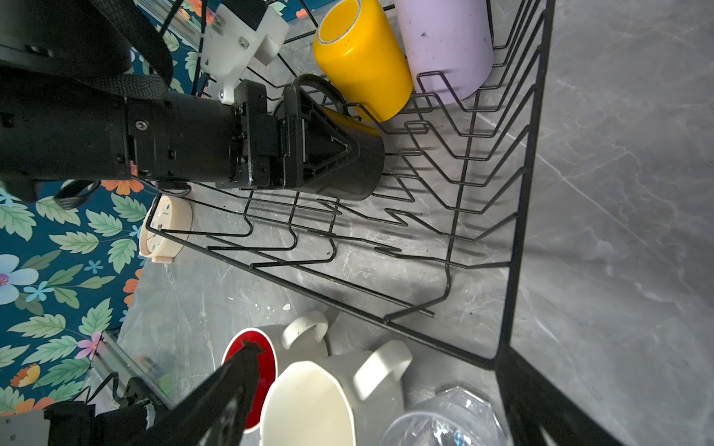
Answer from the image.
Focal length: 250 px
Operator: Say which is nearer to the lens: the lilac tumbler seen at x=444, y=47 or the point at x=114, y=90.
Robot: the point at x=114, y=90
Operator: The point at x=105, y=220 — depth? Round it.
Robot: ~23 inches
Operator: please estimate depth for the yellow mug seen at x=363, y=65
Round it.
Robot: ~10 inches
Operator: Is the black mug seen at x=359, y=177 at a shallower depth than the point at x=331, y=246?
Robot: yes
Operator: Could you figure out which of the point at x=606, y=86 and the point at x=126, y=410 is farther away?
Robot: the point at x=126, y=410
